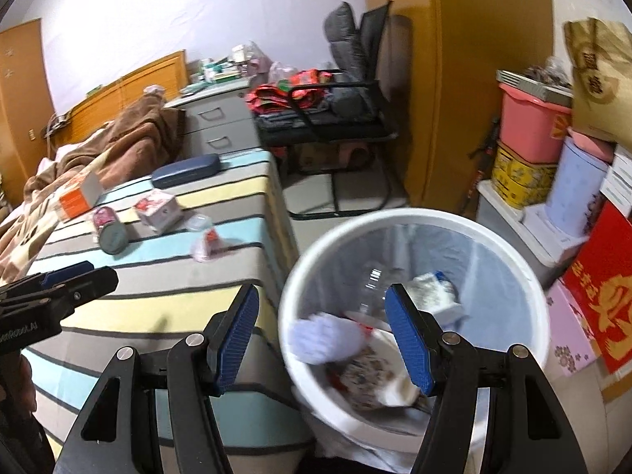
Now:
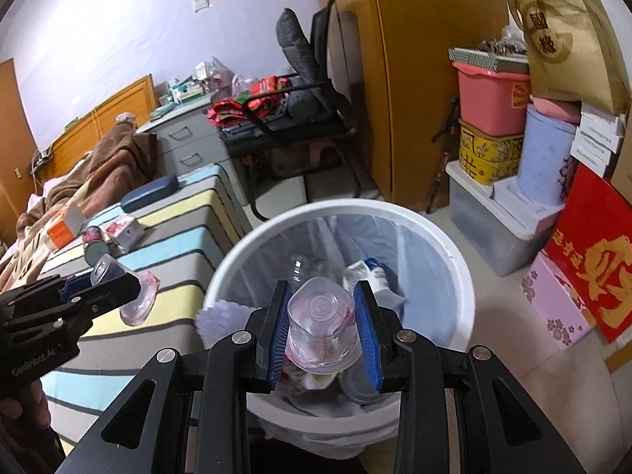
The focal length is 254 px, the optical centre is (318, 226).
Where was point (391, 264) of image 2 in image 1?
[456, 279]
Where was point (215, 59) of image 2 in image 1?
[254, 44]
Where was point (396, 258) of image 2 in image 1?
[464, 275]
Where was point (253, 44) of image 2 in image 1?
[294, 34]
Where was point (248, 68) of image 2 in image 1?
[286, 58]
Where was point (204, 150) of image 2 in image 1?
[235, 134]
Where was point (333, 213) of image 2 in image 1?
[413, 222]
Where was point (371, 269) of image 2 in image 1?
[441, 283]
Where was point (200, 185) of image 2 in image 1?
[249, 170]
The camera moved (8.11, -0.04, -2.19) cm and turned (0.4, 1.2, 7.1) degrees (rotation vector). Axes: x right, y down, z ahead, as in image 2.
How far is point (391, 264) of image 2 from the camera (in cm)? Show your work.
Same point in image 1: (456, 279)
Lens distortion: too large to triangulate
Estimated depth ≈ 29.9 cm
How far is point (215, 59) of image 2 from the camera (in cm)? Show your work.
Same point in image 1: (254, 44)
Lens distortion: too large to triangulate
Estimated depth ≈ 111.4 cm
